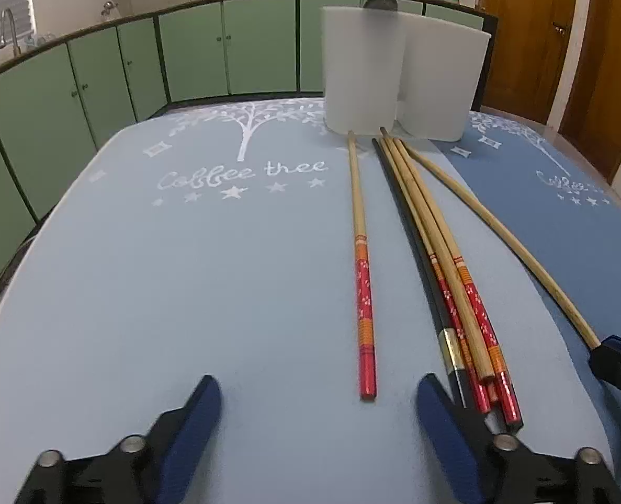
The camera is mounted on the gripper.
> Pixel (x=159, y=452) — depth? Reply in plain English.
The z-distance from the camera to pixel (x=159, y=452) is 6.4 cm.
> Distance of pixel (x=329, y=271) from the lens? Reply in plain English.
The z-distance from the camera to pixel (x=329, y=271) is 16.2 cm.
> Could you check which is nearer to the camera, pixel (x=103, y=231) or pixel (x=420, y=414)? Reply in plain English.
Between pixel (x=103, y=231) and pixel (x=420, y=414), the one more in the foreground is pixel (x=420, y=414).
